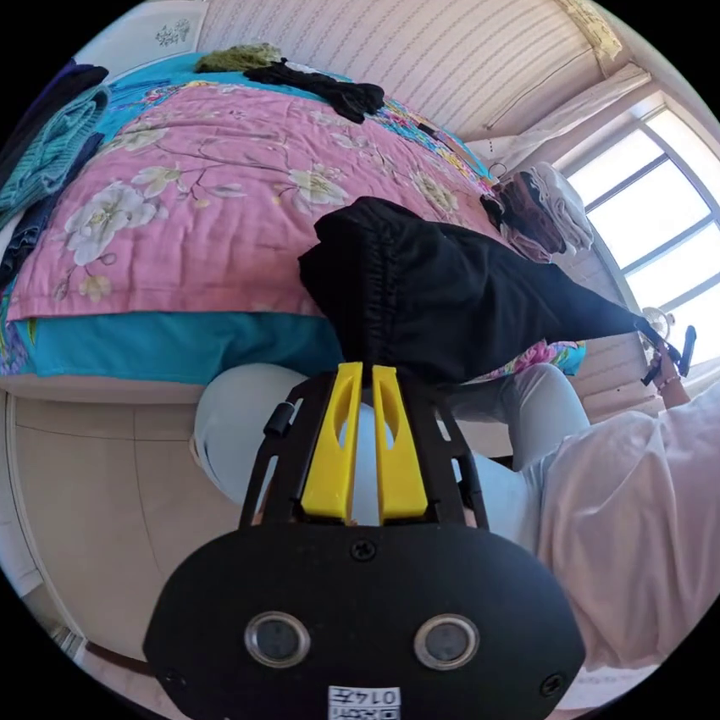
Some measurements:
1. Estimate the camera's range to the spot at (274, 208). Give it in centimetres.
27.3 cm
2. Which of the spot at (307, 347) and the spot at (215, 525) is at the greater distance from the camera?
the spot at (215, 525)
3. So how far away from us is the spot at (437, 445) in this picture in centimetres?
7.7 cm
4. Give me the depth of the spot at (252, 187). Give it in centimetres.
26.6 cm
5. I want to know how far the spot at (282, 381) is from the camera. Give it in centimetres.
24.6 cm
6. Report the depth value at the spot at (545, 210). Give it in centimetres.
59.2 cm
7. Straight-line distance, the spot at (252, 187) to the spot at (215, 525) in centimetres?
85.0 cm
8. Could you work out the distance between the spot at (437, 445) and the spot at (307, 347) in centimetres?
23.0 cm
